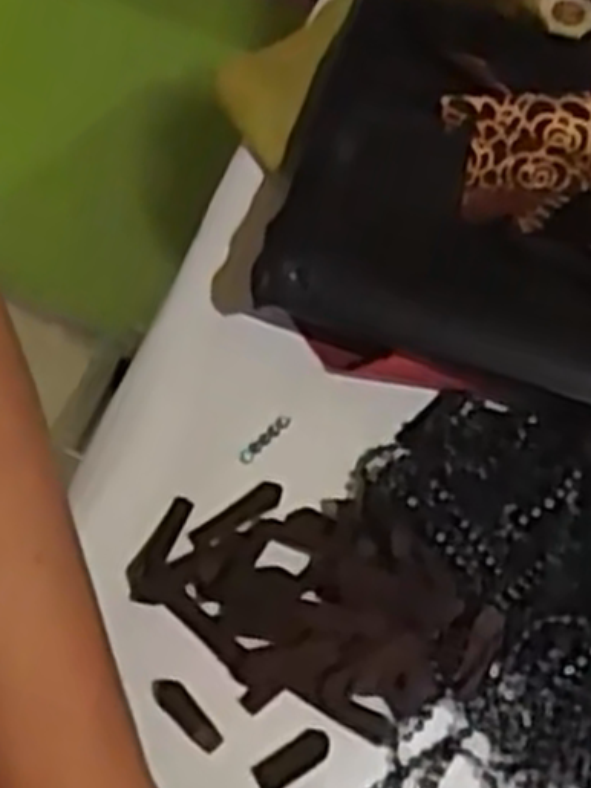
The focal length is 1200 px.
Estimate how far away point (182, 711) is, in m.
0.45
